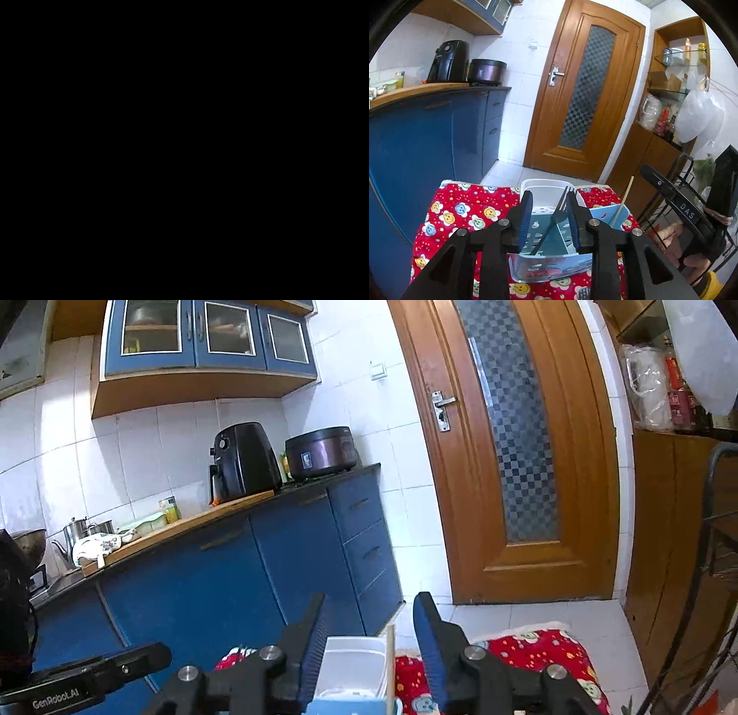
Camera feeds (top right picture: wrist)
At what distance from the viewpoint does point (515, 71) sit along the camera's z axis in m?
1.097

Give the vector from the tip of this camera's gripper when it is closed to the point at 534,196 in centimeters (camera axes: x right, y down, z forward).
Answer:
(-3.9, 5.6, 20.1)

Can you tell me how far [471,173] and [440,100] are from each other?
0.610m

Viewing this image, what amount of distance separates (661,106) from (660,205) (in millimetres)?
792

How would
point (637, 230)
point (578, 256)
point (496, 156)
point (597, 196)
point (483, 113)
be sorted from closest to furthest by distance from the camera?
point (637, 230) < point (578, 256) < point (597, 196) < point (483, 113) < point (496, 156)

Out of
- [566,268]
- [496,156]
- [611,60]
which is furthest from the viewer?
[496,156]

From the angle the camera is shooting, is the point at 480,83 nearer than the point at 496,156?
Yes

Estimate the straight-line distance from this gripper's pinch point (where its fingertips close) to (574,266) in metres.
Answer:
0.126

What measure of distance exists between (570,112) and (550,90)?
273mm

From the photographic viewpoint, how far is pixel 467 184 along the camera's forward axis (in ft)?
1.094

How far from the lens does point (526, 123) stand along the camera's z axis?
1.327 meters

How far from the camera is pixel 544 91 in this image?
116.4cm

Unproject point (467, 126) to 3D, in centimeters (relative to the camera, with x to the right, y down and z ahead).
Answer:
(-47.2, -18.1, 70.0)

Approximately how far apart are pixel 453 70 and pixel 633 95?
1.486 m

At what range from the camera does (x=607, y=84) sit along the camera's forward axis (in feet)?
3.663

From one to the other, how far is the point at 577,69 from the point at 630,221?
120.1 centimetres

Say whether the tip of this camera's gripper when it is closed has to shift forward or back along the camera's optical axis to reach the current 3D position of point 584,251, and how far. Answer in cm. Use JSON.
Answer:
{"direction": "back", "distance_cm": 6.6}

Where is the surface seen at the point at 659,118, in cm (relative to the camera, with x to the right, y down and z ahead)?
(85.7, -31.9, 85.3)

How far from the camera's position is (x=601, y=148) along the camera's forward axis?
1.398 metres

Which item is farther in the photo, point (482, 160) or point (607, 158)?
point (607, 158)

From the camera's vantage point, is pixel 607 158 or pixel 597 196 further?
pixel 607 158

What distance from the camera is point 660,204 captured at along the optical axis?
639 mm

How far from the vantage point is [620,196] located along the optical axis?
110.7 centimetres

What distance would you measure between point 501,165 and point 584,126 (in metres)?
0.937

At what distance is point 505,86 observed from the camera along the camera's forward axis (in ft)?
3.804

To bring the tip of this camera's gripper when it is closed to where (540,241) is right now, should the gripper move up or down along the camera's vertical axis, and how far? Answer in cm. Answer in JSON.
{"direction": "down", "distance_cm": 9.8}

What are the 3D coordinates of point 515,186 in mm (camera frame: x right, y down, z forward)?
(-317, 248, 1238)
